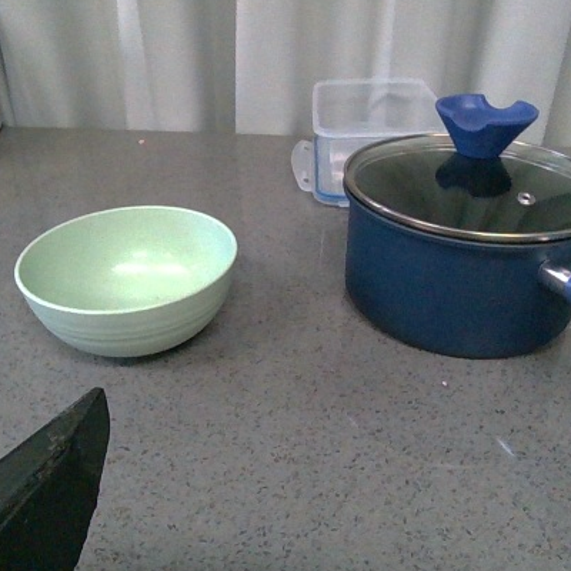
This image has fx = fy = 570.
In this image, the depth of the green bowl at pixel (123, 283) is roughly 0.406 meters.
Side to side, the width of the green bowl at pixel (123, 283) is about 0.123 meters.
